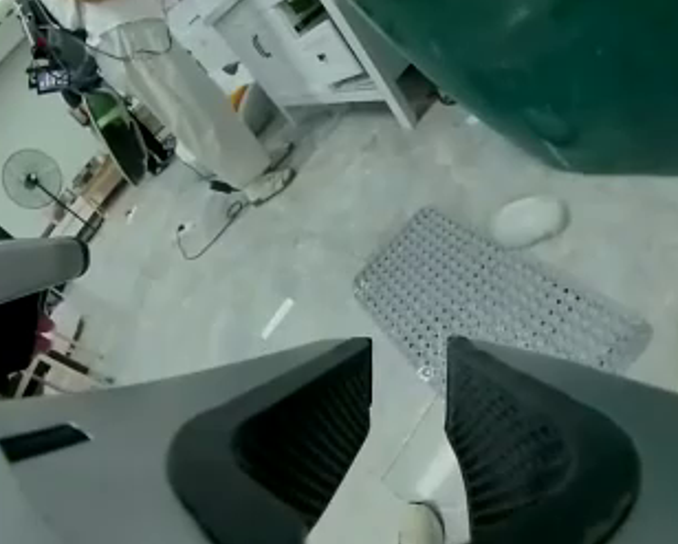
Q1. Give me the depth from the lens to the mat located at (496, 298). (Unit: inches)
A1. About 27.4 in

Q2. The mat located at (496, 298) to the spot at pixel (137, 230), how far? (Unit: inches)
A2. About 115.8 in

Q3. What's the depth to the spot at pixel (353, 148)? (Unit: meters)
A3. About 1.386 m

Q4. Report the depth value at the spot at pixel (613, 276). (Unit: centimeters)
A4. About 55.0 cm

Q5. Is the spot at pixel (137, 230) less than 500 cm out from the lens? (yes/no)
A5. Yes

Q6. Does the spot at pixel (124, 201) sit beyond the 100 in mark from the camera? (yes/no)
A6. Yes

